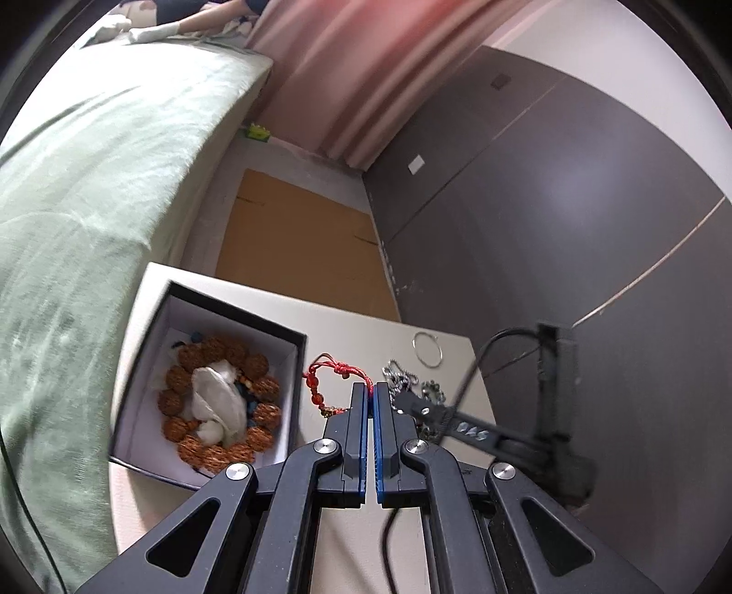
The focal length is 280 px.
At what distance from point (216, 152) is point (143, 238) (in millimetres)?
454

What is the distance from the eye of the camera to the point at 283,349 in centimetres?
18.6

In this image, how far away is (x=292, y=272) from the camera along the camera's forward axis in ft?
2.89

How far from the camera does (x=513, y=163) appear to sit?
75.3 cm

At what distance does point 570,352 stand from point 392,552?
0.707 feet

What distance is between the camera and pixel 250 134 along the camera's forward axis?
113.7 cm

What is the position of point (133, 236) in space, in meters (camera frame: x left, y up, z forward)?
(0.220, 0.076, 0.188)

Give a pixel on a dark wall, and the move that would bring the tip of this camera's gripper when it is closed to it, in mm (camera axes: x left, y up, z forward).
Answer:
[572, 206], offset (-564, 343, 453)

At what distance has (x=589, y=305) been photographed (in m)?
0.53

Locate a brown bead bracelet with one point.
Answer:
[179,379]

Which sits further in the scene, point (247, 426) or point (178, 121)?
point (178, 121)

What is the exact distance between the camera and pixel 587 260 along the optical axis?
21.41 inches

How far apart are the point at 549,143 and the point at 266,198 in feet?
3.44

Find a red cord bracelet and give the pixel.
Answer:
(331, 378)

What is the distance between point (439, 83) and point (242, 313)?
1.59 m

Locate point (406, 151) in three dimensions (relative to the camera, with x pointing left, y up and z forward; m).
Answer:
(-0.193, 0.852, 1.252)

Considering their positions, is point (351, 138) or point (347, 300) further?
point (351, 138)

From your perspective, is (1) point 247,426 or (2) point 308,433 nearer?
(1) point 247,426

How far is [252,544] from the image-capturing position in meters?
0.05

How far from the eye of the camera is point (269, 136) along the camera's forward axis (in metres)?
1.20

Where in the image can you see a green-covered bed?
(83, 183)
